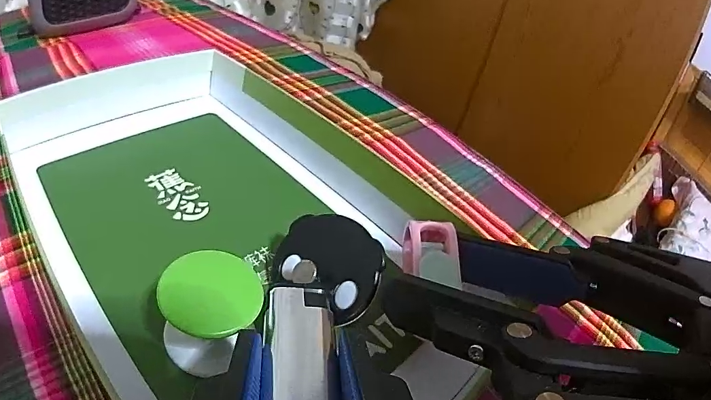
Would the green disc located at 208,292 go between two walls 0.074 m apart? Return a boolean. true
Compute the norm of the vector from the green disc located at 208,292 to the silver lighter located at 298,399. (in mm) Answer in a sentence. Measured point to point, the green disc located at 208,292 and the silver lighter located at 298,399 are 44 mm apart.
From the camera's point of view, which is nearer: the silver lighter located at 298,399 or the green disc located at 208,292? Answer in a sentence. Looking at the silver lighter located at 298,399 and the green disc located at 208,292, the camera sits closer to the silver lighter.
